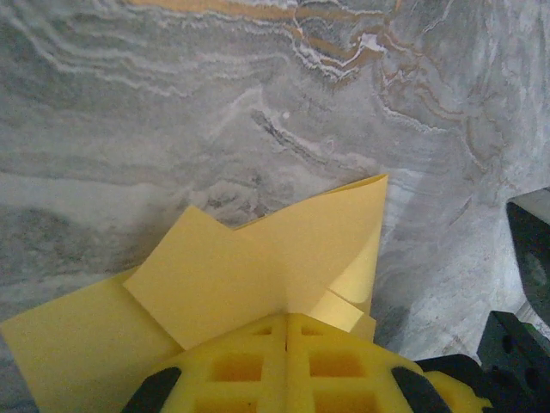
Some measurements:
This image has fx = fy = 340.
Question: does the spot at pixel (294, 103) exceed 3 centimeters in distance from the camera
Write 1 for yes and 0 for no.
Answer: 1

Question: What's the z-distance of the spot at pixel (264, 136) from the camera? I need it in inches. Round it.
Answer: Roughly 3 inches.

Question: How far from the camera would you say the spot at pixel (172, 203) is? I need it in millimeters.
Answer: About 60 millimeters from the camera.

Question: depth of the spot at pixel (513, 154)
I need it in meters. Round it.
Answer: The depth is 0.20 meters.

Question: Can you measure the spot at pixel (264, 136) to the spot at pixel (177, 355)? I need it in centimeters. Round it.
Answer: About 5 centimeters, straight-line.

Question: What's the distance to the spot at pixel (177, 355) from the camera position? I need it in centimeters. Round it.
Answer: Roughly 7 centimeters from the viewpoint.

